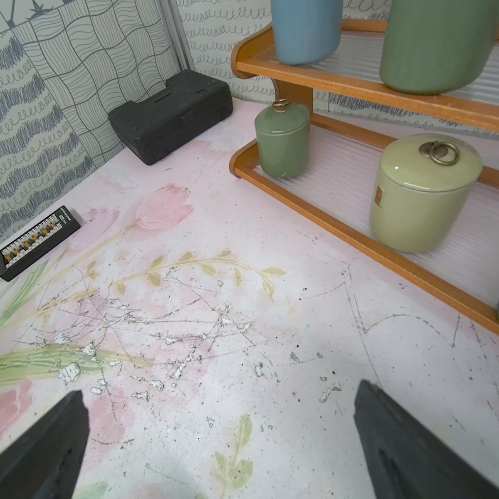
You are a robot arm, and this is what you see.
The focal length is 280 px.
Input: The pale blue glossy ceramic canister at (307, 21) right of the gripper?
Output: yes
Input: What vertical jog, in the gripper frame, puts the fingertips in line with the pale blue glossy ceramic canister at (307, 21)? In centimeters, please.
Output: Shift 15.0 centimeters up.
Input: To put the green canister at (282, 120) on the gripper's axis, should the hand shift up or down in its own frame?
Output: The gripper should go up.
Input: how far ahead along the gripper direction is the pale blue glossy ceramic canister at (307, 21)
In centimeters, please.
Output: Around 29.2 centimeters to go.
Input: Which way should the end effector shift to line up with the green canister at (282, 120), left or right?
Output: Pretty sure it's right.
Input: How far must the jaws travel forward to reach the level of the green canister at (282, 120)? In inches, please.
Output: Estimated 13.3 inches.
